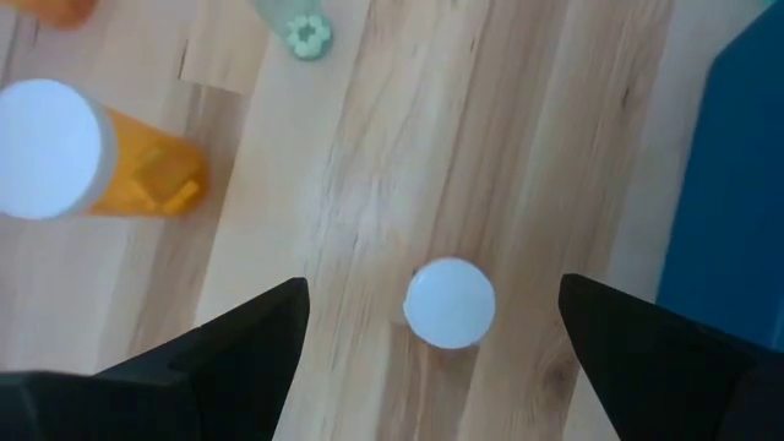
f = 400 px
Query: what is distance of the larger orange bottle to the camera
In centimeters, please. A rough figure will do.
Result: about 12 centimeters
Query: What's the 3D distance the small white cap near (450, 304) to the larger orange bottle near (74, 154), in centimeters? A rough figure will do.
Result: about 12 centimeters
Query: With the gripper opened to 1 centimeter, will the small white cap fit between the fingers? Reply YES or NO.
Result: NO
